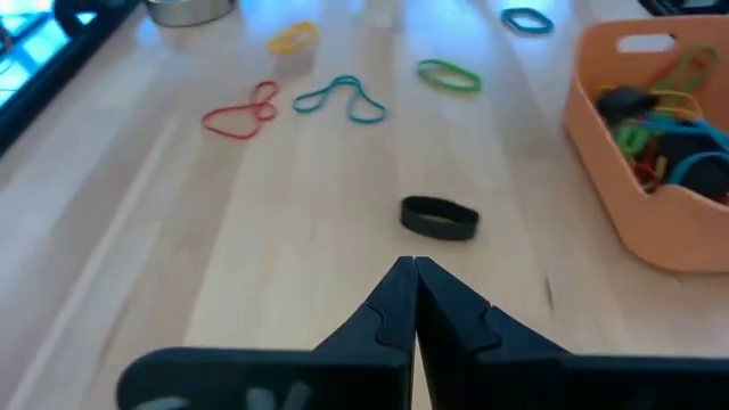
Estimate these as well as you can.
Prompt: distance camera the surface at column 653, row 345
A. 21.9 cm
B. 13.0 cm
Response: A. 21.9 cm

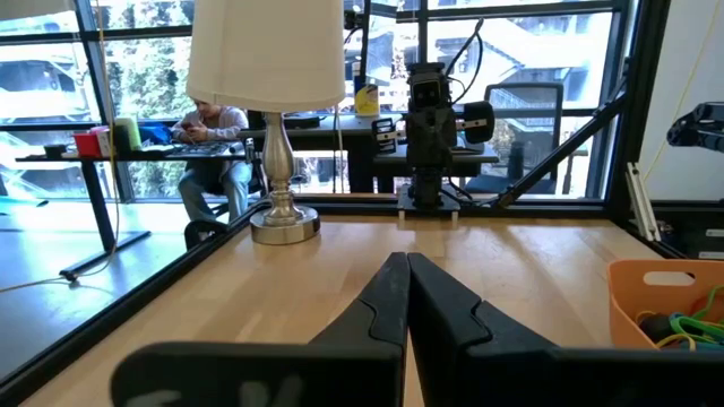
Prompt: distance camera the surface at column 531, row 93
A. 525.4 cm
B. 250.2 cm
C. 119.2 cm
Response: B. 250.2 cm

